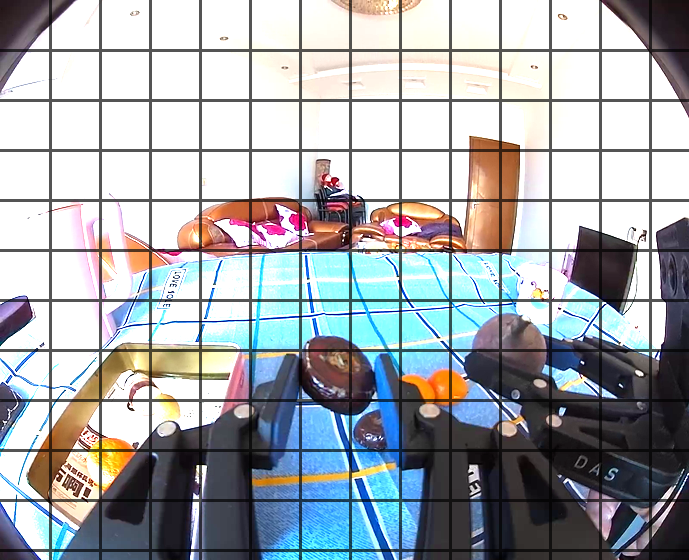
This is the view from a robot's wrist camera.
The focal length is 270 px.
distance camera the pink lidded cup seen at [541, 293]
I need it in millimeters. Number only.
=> 349
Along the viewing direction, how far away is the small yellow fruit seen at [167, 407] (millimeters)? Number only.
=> 171
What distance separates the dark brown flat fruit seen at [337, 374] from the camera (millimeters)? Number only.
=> 110
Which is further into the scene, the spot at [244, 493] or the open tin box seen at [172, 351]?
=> open tin box seen at [172, 351]
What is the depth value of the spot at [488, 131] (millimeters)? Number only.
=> 3118
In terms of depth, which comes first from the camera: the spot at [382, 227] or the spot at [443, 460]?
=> spot at [443, 460]
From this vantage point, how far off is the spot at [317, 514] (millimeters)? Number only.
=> 123
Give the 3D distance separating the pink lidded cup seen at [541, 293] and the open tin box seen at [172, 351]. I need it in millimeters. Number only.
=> 529
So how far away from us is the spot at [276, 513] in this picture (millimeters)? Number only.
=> 121
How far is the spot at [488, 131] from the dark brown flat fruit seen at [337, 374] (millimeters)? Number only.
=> 4703
